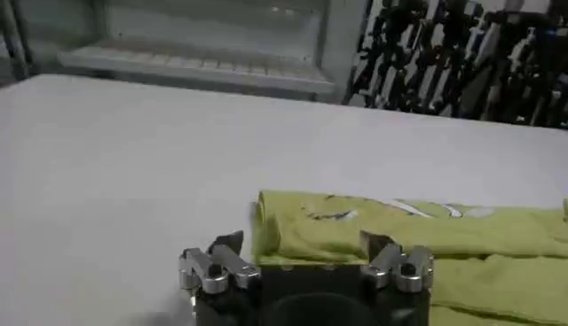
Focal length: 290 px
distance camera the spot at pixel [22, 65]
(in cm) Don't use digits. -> eighty-one centimetres
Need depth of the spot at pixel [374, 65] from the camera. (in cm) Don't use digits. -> one hundred twenty-two centimetres
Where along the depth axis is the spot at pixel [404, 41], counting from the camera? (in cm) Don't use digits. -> one hundred nine centimetres
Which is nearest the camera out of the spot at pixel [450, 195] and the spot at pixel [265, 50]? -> the spot at pixel [450, 195]
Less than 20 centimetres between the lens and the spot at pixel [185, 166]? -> no
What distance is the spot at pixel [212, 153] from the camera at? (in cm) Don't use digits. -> thirty-seven centimetres
